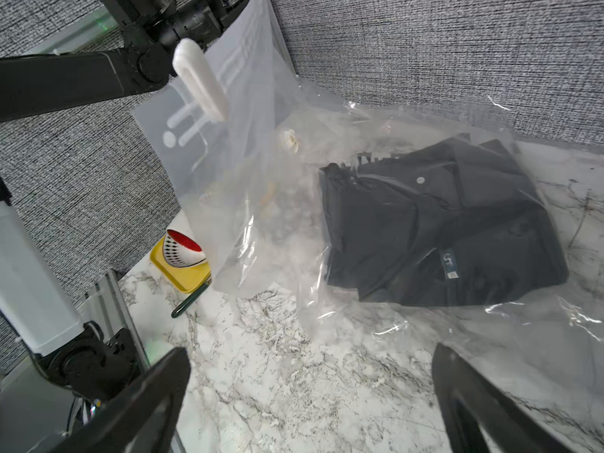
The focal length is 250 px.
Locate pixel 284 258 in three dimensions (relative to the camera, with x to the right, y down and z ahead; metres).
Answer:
(-0.033, 0.057, 0.504)

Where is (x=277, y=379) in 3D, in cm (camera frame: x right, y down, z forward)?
(-3.5, 21.0, 38.1)

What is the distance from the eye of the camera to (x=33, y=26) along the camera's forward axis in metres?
0.465

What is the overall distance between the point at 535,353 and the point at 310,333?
282mm

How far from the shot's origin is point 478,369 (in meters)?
0.301

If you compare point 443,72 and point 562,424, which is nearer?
point 562,424

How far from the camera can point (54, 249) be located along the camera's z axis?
0.600 metres

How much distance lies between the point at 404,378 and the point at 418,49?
546 mm

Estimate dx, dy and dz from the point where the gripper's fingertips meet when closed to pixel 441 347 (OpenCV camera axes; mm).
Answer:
(48, -6, -3)

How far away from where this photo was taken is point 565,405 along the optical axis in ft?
0.849

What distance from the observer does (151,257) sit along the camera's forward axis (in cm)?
63.9

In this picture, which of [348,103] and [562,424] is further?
[348,103]

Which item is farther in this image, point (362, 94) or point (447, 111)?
point (362, 94)

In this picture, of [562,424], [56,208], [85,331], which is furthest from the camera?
[56,208]

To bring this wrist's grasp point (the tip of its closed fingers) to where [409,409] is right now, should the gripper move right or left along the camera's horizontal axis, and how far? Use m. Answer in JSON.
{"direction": "right", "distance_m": 0.126}

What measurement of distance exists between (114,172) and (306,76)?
58.9 cm

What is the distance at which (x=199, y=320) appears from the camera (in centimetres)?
49.3

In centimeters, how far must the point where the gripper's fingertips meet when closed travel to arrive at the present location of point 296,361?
32.2

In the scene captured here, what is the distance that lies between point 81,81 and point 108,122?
1.021 ft

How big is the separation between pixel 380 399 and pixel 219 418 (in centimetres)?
23.5

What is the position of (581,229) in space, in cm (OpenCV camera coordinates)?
(39.1, 0.3, 33.9)

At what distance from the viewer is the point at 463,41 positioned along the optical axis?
16.62 inches

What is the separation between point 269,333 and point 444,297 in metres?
0.271

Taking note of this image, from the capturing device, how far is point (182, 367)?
96 millimetres

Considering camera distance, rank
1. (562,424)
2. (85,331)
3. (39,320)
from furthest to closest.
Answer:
(85,331)
(39,320)
(562,424)

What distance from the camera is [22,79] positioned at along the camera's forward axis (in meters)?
0.296

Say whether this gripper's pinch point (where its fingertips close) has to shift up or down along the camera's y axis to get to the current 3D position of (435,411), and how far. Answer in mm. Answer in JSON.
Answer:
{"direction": "down", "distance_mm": 153}
